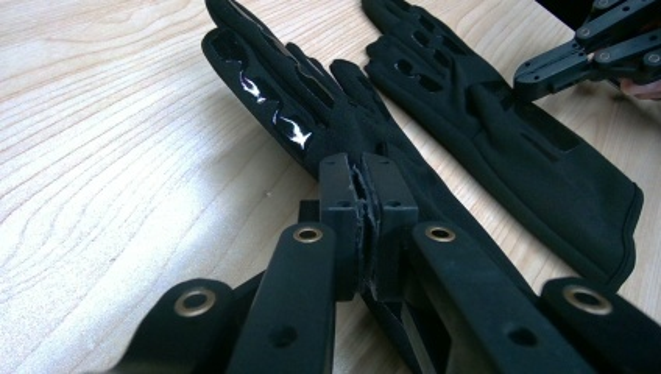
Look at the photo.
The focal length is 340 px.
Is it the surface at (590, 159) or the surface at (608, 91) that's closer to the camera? Going with the surface at (590, 159).
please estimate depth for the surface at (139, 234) Somewhere near 12.7 centimetres.
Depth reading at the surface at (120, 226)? Estimated at 12.7 centimetres.
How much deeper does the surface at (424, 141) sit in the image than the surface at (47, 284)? Roughly 8.7 centimetres.
